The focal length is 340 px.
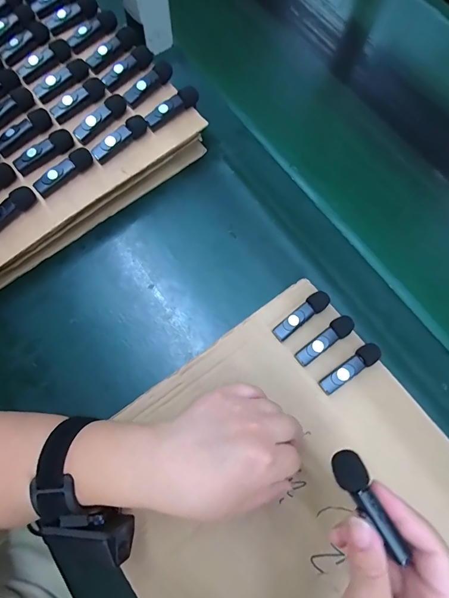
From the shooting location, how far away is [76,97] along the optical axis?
362mm

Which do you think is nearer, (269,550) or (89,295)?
(269,550)

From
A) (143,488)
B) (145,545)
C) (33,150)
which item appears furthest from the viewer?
(33,150)

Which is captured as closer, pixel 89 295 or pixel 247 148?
pixel 89 295

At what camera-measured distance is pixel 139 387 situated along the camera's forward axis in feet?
1.097

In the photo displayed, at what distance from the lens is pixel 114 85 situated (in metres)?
0.373

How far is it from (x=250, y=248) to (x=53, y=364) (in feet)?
0.780

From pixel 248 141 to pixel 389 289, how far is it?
0.792ft

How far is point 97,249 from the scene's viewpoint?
0.385 m

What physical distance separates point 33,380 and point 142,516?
16.6 centimetres

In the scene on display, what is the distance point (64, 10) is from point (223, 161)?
0.825ft

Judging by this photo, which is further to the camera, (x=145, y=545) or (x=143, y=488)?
(x=145, y=545)

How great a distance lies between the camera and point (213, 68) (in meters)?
0.461

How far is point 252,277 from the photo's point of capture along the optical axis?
0.364 meters

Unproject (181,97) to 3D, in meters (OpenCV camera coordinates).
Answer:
(-0.045, -0.212, 0.358)

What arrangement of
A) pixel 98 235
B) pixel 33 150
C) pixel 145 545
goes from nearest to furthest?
pixel 145 545 < pixel 33 150 < pixel 98 235

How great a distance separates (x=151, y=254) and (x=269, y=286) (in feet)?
0.444

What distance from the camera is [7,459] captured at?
10.41 inches

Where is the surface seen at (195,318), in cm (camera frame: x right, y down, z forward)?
(-3.0, 2.1, 35.6)

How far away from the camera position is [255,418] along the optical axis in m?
0.250

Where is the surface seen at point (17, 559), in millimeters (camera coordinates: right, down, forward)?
(-205, 259, 337)

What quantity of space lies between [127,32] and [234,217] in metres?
0.247

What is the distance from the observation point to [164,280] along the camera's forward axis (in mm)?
368
